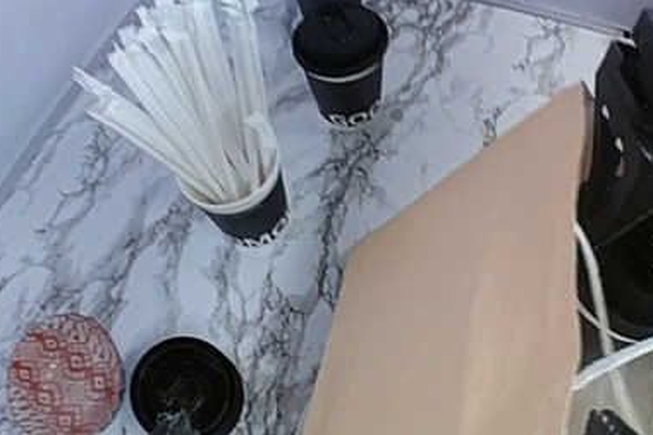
The real-world width of the black lid at x=341, y=40 is close to 8.6 cm.
The camera sees the red patterned bowl at a depth of 44.6 cm.
The black lid at x=341, y=40 and the red patterned bowl at x=66, y=384 sit about 40.5 cm from each other.
